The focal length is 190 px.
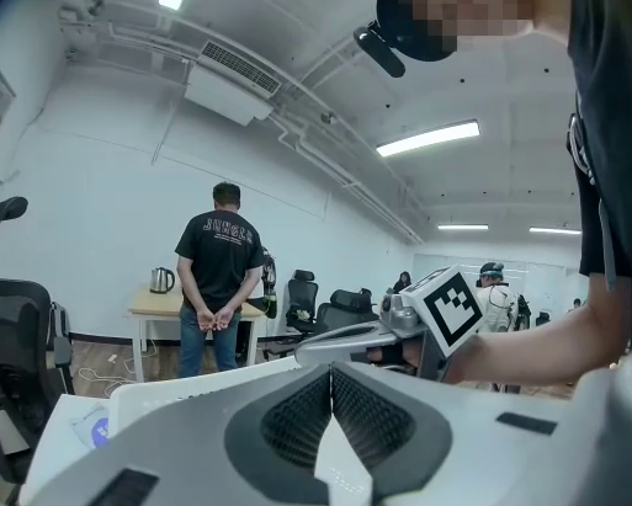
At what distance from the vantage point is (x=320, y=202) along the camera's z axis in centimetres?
336.1

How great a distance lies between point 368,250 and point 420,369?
171.73 inches

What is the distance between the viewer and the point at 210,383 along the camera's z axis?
0.229 m

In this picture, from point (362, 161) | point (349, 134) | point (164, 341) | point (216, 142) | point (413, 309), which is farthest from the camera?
point (362, 161)

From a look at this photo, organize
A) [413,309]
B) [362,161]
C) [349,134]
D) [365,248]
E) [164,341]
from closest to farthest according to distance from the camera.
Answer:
1. [413,309]
2. [164,341]
3. [349,134]
4. [362,161]
5. [365,248]

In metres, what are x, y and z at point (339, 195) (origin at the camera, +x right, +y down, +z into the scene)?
(0.458, -1.168, 3.663)

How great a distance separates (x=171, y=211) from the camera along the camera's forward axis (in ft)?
6.236

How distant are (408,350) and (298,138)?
9.922ft

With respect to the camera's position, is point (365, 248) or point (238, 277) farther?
point (365, 248)

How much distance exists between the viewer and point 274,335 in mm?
2721

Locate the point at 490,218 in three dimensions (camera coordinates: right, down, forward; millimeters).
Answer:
(5110, -1154, 4186)

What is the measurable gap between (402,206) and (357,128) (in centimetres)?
264.4

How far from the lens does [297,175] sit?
3032mm

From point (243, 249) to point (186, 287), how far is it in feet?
1.294

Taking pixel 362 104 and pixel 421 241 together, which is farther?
pixel 421 241

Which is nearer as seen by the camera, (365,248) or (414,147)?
(414,147)

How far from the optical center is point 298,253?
306.0cm

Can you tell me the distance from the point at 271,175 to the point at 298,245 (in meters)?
1.173

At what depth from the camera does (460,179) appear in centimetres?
341.8

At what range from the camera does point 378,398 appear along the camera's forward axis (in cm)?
6.0

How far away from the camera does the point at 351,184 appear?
3.115 m

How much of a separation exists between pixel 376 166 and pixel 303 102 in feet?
6.593

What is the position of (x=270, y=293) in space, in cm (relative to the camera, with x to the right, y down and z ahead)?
(-53.7, 47.0, 212.0)
